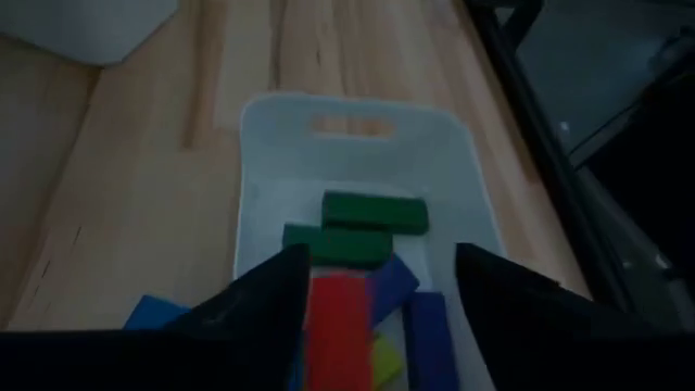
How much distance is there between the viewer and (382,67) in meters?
0.365

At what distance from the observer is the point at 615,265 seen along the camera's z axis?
0.891ft

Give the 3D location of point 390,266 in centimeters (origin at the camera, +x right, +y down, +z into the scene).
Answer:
(2.5, 4.5, 22.6)

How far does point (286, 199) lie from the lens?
0.855 ft

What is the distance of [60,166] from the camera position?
24.2 cm

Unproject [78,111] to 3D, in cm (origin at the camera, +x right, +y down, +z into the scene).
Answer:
(-20.8, -6.5, 26.7)

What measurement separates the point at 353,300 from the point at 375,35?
1.010ft

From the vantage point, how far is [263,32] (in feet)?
1.169

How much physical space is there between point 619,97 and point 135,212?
97.38 inches

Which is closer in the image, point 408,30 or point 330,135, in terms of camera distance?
point 330,135

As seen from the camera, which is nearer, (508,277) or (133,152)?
(508,277)

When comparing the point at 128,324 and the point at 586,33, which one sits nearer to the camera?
the point at 128,324

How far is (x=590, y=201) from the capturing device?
303 millimetres

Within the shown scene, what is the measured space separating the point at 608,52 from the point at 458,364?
8.975 ft

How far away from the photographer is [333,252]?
229 mm

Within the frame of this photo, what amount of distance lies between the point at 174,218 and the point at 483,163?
0.855 ft

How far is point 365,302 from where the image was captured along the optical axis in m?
0.196

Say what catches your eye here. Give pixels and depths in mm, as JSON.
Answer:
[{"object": "red bar", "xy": [338, 315], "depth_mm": 190}, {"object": "green bars", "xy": [369, 222], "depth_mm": 246}]
